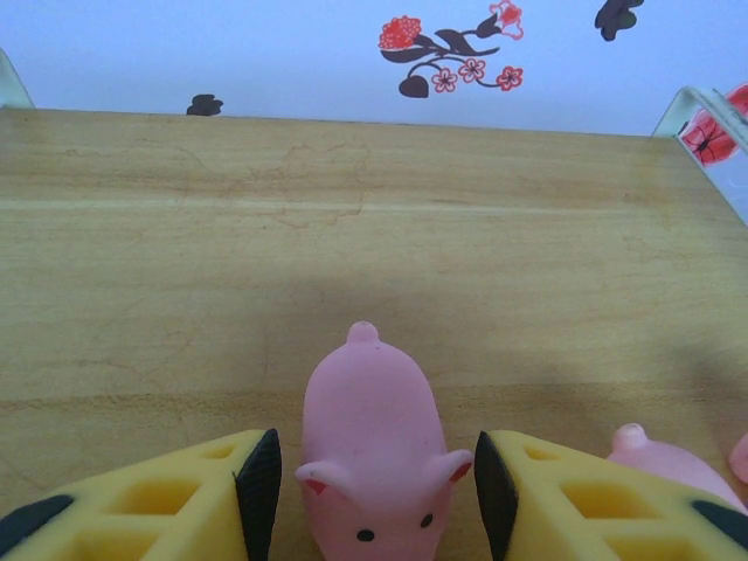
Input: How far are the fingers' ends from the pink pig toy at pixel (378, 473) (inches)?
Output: 0.7 inches
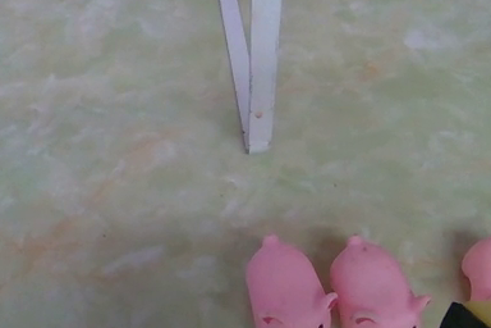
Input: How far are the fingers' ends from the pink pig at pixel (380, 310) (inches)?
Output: 4.9 inches
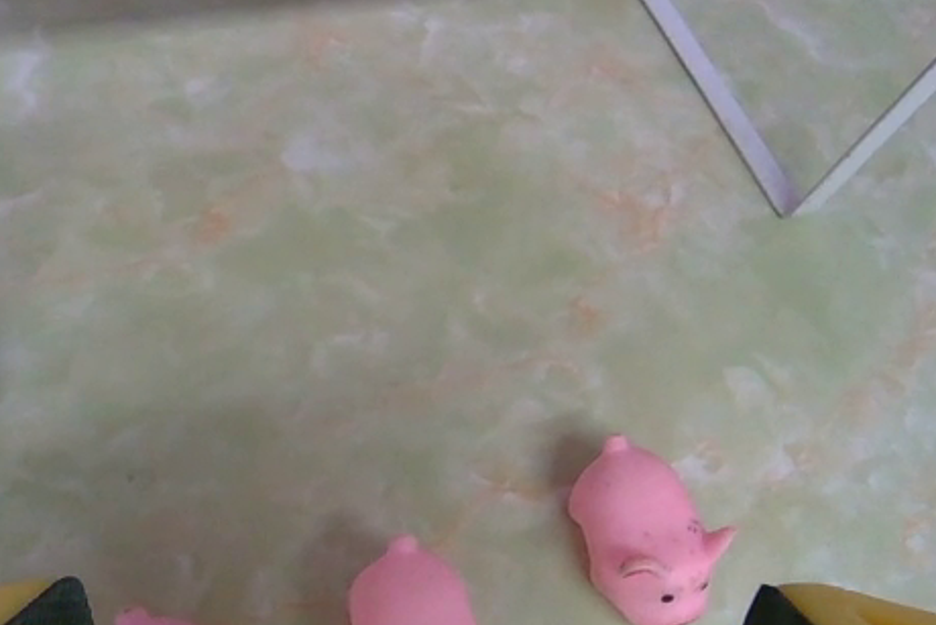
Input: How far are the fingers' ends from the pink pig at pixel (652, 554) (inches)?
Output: 4.8 inches
